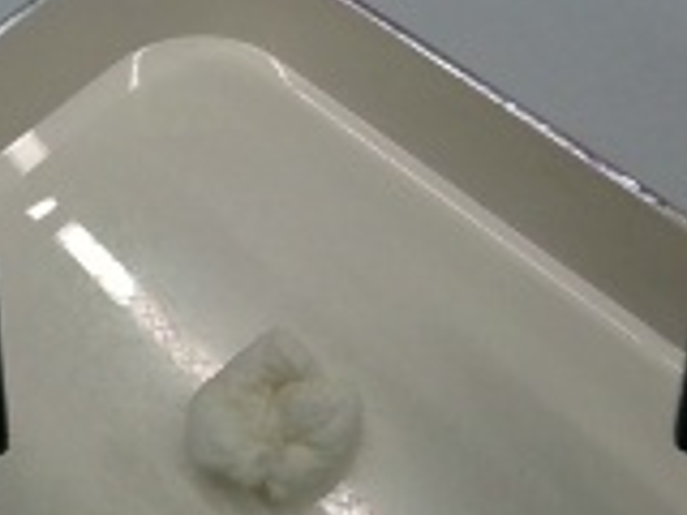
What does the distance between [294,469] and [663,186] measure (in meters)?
0.079

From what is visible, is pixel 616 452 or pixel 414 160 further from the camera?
pixel 414 160

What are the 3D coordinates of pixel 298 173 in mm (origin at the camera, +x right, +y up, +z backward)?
(-8, 14, -158)

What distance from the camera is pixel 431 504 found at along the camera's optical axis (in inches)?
5.17

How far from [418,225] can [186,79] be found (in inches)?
2.02

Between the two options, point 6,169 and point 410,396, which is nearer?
point 410,396

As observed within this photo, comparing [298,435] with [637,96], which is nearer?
[298,435]

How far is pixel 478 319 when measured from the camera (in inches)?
5.70

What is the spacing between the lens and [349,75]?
159 millimetres

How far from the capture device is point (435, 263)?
0.149 meters

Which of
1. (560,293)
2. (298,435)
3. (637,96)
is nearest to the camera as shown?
(298,435)

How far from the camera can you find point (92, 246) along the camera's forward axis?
0.499 feet

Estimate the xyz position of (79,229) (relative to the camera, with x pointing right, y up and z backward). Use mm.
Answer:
(-45, 5, -154)

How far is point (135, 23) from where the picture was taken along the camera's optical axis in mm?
167

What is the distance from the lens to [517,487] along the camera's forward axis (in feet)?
0.435

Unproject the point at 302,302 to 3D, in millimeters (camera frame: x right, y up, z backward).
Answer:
(-7, -7, -147)

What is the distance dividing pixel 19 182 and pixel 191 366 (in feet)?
0.157

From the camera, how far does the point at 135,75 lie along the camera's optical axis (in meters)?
0.169

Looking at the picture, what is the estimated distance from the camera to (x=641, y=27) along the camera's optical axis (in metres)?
0.174

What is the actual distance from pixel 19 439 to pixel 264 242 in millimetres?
49

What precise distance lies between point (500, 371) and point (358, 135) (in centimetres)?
4.8

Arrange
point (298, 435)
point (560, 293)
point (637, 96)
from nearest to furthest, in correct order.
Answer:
point (298, 435), point (560, 293), point (637, 96)
